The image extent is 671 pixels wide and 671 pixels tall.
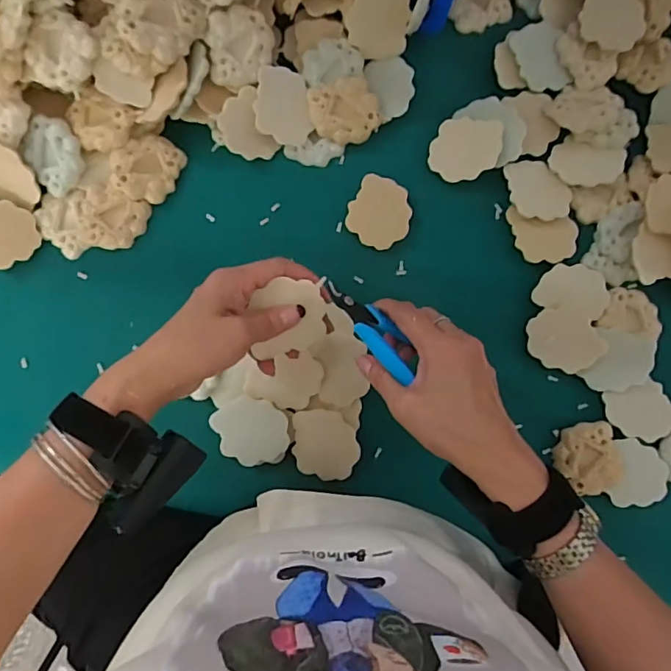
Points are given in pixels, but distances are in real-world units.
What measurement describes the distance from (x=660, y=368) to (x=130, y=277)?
1.583 feet

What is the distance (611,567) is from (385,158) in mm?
367

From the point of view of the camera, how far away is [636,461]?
1.488 feet

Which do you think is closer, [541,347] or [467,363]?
[467,363]

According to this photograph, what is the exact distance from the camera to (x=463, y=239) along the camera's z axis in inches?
18.77

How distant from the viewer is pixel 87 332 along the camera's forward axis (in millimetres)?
470

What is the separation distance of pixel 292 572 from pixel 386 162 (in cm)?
36.1

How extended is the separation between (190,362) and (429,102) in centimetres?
33.2

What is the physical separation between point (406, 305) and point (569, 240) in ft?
0.671

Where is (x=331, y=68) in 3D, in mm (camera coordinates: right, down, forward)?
(-4, -242, 464)

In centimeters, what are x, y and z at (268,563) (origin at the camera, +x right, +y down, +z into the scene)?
(-3.5, 11.8, 26.7)

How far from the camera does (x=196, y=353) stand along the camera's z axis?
31.7 centimetres

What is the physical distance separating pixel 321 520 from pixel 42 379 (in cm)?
28.8

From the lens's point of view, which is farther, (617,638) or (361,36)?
(361,36)

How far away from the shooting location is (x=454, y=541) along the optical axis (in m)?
0.381

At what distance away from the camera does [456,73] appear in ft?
1.582

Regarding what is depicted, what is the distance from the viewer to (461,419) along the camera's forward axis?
31.6 centimetres

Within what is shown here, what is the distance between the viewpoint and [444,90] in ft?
1.571

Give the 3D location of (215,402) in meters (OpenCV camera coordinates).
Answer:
(-0.106, 0.059, 0.455)

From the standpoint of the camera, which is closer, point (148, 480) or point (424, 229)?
point (148, 480)

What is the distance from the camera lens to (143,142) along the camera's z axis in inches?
17.92
